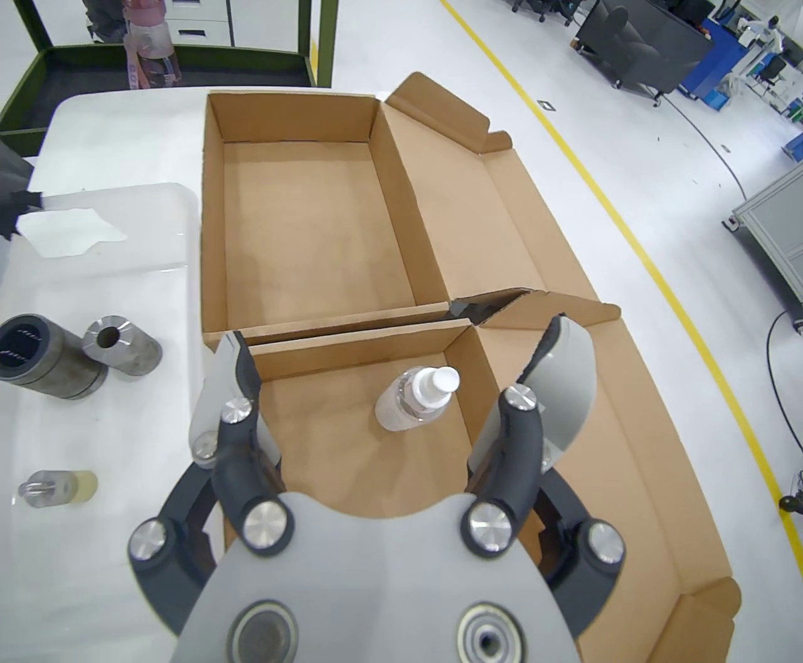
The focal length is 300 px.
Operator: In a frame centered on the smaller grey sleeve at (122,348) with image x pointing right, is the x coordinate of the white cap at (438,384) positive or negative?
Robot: positive
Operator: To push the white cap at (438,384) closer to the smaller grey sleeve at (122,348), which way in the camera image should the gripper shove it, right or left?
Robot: left
